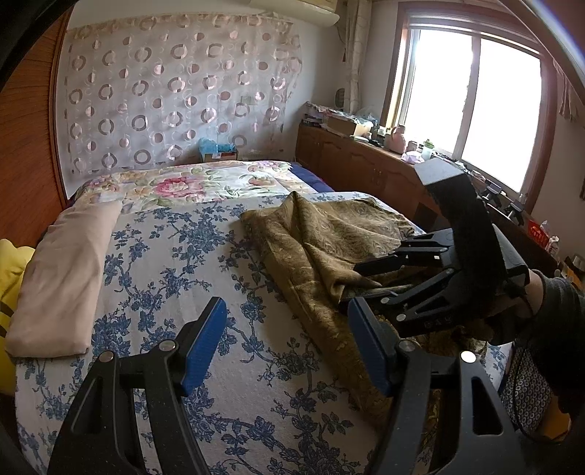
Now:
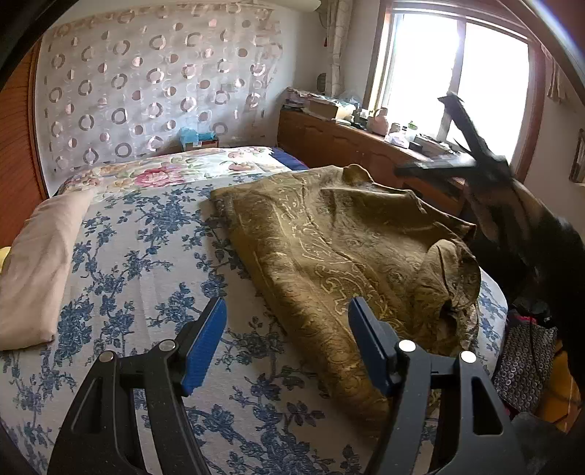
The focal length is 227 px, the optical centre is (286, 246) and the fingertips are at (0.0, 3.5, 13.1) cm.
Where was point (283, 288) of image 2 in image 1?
[320, 315]
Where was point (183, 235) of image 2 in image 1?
[219, 256]
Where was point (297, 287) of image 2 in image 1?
[331, 314]
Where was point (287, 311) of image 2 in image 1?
[323, 334]
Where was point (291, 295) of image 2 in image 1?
[327, 320]
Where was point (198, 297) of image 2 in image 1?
[239, 318]
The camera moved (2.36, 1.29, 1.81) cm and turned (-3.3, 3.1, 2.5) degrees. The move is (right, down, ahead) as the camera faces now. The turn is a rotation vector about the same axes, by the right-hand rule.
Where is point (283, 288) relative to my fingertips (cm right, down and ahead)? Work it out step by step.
Match in image 1: (320, 315)
Lens distortion: small
Without the rotation = (320, 315) rotated by (3.3, -3.1, -2.5) degrees = (310, 299)
Shift in x = 310 − 283 = 27 px
Pixels from centre = 310 − 286 = 24 px
Depth = (focal length × move right − pixels from centre × move ahead) / shift = (227 × 2.36 − 24 × 1.81) / 27 = (535.72 − 43.44) / 27 = 492.28 / 27 = 18.2 cm
Right of the camera = (x − centre x) × depth / focal length = (283 − 286) × 18.2 / 227 = -0.2 cm
Down from the camera = (y − centre y) × depth / focal length = (288 − 246) × 18.2 / 227 = 3.4 cm
From the fingertips = (right, down, depth) − fingertips = (-0.2, 3.4, 18.2) − (0.0, 3.5, 13.1) = (-0.2, -0.1, 5.1) cm
Between the fingers? no
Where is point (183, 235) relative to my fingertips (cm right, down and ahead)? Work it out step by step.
Match in image 1: (219, 256)
Lens distortion: too large to triangulate
Depth by eye ≈ 23.9 cm
Right of the camera ≈ -11.6 cm
Down from the camera ≈ -1.2 cm
From the fingertips = (right, down, depth) − fingertips = (-11.6, -1.2, 23.9) − (0.0, 3.5, 13.1) = (-11.6, -4.7, 10.8) cm
Between the fingers? no
